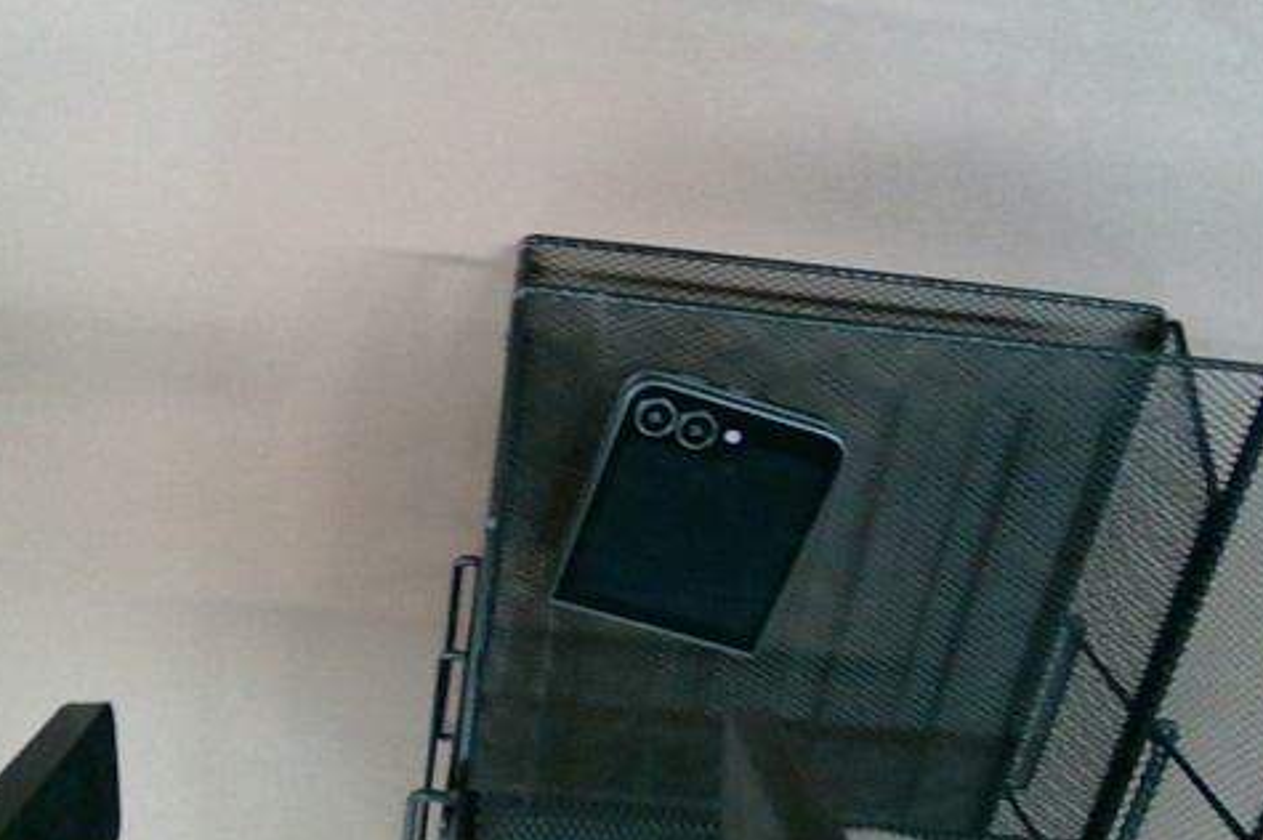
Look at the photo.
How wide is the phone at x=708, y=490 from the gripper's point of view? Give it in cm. 7.1 cm.
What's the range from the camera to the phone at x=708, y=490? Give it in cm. 31.9 cm.
